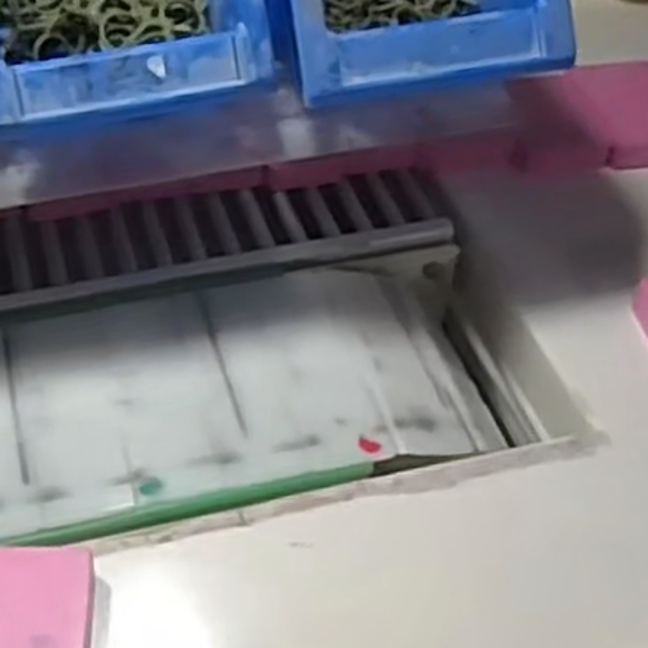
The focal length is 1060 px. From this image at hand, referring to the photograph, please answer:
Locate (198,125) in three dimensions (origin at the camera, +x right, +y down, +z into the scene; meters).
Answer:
(-0.055, -0.087, 0.454)

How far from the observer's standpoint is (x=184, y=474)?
1.493ft

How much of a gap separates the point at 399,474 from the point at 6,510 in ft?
0.544

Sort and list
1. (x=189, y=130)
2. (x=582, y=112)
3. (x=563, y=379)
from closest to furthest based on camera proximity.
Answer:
(x=189, y=130)
(x=563, y=379)
(x=582, y=112)

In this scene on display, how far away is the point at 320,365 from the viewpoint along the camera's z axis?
497 millimetres

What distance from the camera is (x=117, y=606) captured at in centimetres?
42.4

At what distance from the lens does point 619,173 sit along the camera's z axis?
24.28 inches

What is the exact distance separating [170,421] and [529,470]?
155 millimetres

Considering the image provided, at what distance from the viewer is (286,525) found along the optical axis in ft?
1.479

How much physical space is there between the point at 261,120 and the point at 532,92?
226 millimetres

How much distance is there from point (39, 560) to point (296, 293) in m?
0.184

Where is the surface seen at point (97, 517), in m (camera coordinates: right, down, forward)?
(-0.093, 0.078, 0.439)

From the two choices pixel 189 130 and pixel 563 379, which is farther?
pixel 563 379

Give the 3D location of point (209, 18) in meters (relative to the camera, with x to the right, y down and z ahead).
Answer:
(-0.051, -0.136, 0.458)

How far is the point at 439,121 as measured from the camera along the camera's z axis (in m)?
0.471

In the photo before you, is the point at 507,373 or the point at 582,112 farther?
the point at 582,112

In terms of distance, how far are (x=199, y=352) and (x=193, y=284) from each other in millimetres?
48

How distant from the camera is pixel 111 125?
447mm

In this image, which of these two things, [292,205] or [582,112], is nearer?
[292,205]

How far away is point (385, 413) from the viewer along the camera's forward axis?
0.486 m

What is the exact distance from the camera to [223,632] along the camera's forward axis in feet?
1.386

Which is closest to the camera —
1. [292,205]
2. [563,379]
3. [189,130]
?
[189,130]

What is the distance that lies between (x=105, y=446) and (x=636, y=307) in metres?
0.266
